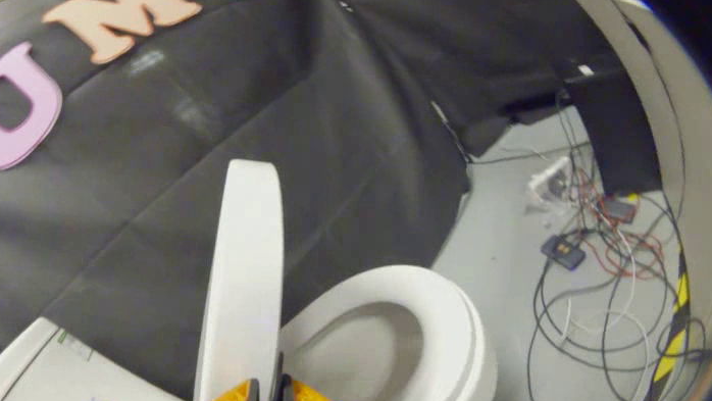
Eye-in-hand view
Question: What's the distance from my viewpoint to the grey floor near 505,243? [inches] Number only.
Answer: 33

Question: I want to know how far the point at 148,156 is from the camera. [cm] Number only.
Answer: 60

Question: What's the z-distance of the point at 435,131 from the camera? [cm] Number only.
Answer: 120

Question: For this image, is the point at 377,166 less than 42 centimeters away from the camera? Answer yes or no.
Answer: no

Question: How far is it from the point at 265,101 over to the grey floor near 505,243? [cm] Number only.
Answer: 75

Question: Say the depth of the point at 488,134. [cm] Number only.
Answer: 123

